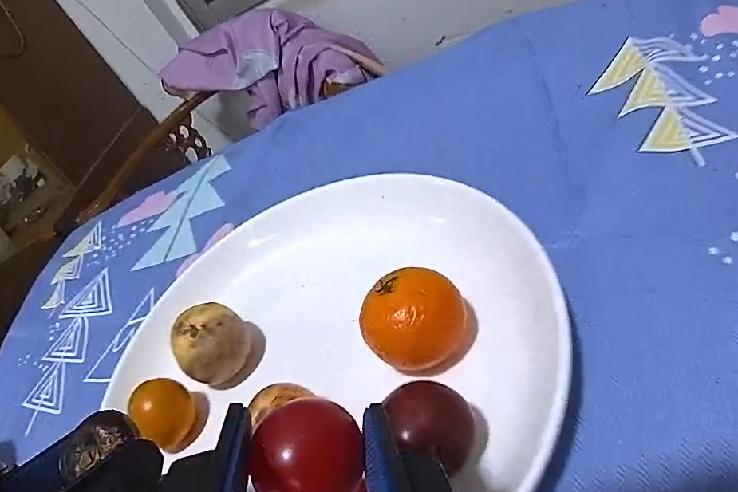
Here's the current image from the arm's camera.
For the tan round fruit near (x=209, y=335) to come early in a sideways sweep across the picture, which side should the sweep start on, left or right?
Left
If the lens is focused on the tan round fruit near (x=209, y=335), should I tell the photographer to turn the focus farther or nearer to sharpen the round red tomato near (x=306, y=450)?
Nearer
If a horizontal line sweeps up the photo from its bottom edge, which would it touch first, the tan round fruit near (x=209, y=335) or the round red tomato near (x=306, y=450)?
The round red tomato
